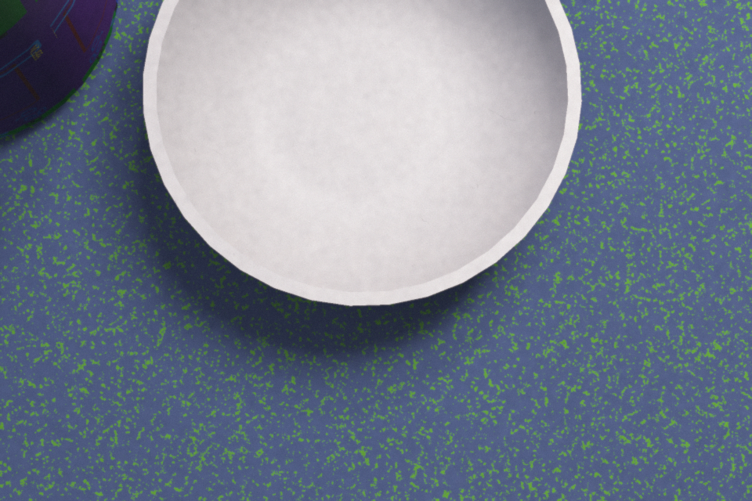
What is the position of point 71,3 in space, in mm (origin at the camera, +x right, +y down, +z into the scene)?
(-65, -53, 363)

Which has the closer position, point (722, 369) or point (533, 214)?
point (533, 214)

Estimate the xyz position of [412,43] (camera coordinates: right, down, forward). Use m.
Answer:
(0.009, -0.050, 0.410)

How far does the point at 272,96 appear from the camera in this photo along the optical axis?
16.05 inches

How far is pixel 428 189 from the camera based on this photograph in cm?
40.5

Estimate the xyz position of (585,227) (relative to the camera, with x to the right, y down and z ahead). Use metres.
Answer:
(0.051, -0.006, 0.408)

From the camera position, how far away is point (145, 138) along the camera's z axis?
0.409 m

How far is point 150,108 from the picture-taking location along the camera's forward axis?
1.250 feet

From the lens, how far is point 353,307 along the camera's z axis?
404 mm

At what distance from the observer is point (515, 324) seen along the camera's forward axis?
40.4 cm

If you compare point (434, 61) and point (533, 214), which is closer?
point (533, 214)

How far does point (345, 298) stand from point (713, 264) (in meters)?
0.094

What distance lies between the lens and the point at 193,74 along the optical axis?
0.395 meters

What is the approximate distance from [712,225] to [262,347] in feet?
0.369

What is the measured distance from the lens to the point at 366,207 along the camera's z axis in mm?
404

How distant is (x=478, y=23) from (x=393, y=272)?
65mm

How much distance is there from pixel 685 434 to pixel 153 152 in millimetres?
142

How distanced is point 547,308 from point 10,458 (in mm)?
132

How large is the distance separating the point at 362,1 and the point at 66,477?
0.441ft

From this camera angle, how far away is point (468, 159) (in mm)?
405
